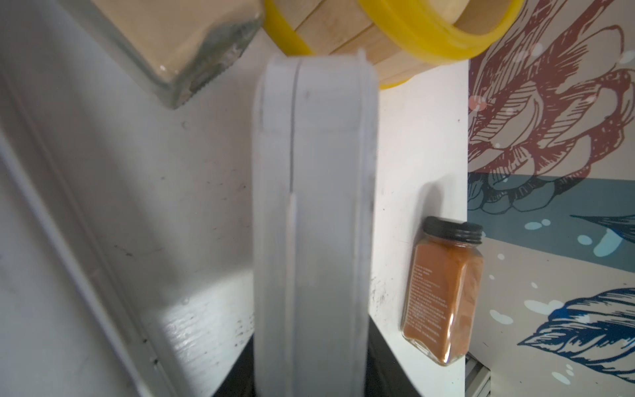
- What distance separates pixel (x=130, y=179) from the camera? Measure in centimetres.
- around 9.2cm
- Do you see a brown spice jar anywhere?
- yes
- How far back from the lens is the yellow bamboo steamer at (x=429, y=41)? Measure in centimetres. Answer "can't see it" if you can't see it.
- around 8.8cm
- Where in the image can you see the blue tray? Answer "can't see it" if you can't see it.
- can't see it
